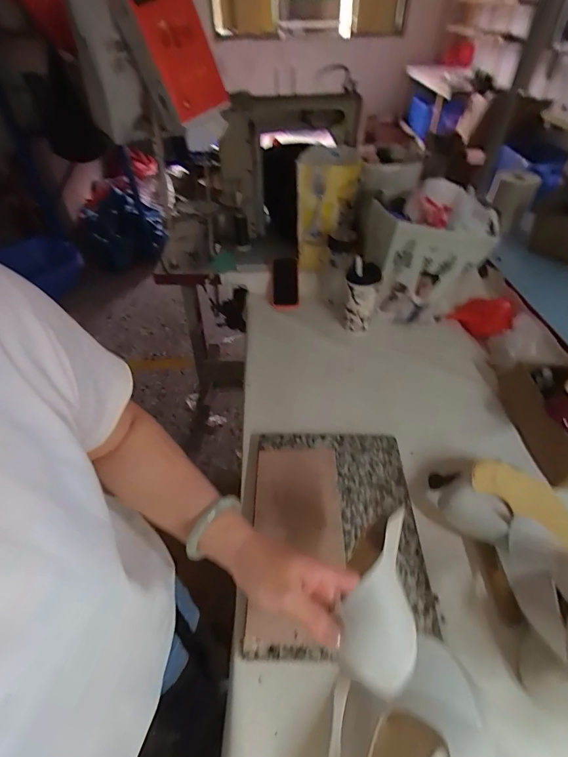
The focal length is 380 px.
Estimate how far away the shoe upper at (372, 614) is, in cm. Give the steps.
Edge pixels: (392, 514), (390, 699)
Real size across the view ≈ 17.7 cm
Apparent size = sqrt((392 - 390)^2 + (699 - 514)^2) = 185 px
Distance from the camera = focal length * real size / apparent size = 380 * 17.7 / 185 = 36.4 cm
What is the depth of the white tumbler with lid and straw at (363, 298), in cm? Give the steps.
Edge pixels: (367, 262), (353, 332)
Real size across the view ≈ 18.8 cm
Apparent size = sqrt((367 - 353)^2 + (332 - 262)^2) = 71 px
Distance from the camera = focal length * real size / apparent size = 380 * 18.8 / 71 = 100.6 cm
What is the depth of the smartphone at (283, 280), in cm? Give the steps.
Edge pixels: (284, 257), (285, 309)
Real size across the view ≈ 15.2 cm
Apparent size = sqrt((285 - 284)^2 + (309 - 257)^2) = 52 px
Distance from the camera = focal length * real size / apparent size = 380 * 15.2 / 52 = 111.1 cm
